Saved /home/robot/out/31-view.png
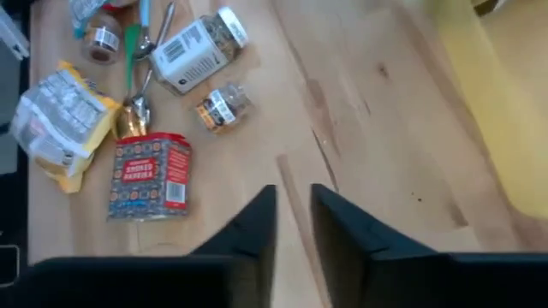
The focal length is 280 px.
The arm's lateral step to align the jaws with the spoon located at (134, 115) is 0.171 m left.
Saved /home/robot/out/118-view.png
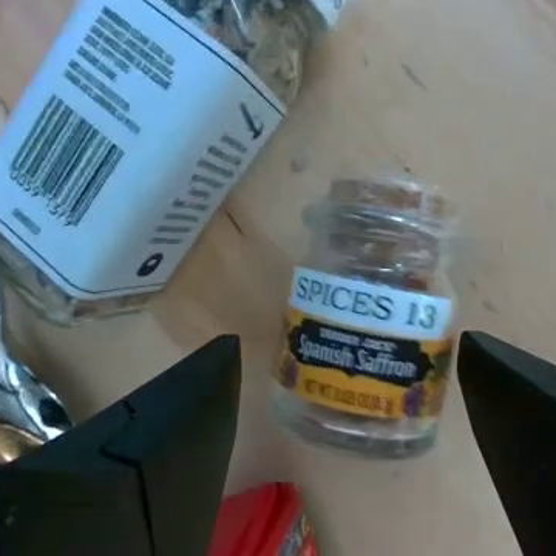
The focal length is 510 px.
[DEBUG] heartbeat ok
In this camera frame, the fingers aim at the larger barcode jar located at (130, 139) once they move up.
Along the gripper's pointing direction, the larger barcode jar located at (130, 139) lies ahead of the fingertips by 0.017 m.
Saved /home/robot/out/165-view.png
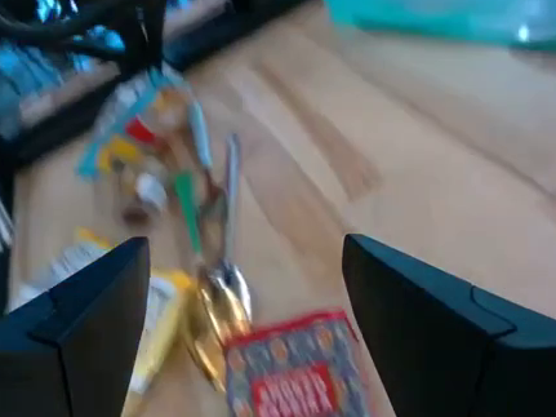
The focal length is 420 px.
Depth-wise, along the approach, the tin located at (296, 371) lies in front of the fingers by 0.054 m.
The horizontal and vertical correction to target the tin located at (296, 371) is 0.025 m right and 0.090 m down.
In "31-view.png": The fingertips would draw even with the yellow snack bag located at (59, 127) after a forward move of 0.206 m.
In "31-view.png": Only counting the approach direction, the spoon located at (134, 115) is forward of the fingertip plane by 0.220 m.
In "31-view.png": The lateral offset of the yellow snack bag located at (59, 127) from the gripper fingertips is 0.252 m left.
